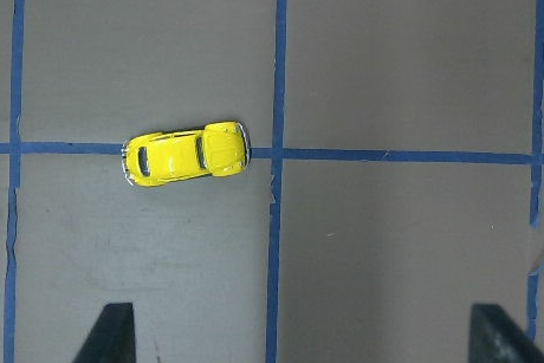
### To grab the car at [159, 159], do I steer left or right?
Left.

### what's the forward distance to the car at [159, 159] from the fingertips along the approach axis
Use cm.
31.3 centimeters.

